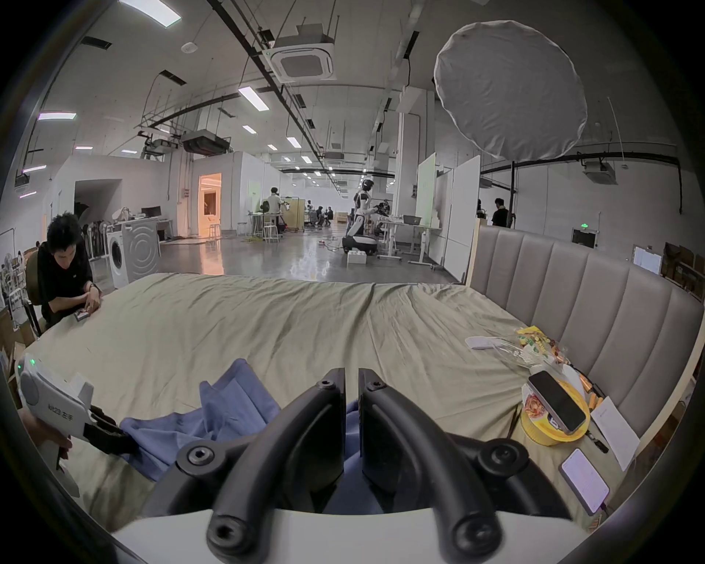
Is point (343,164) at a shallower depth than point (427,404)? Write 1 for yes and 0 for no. 0
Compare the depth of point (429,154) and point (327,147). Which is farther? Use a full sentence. Of point (429,154) and point (327,147), the camera is farther from point (327,147).
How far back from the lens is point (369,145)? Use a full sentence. The depth at point (369,145) is 21.5 ft.
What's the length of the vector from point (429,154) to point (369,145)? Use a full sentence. The segment joining point (429,154) and point (369,145) has a length of 8.2 ft.
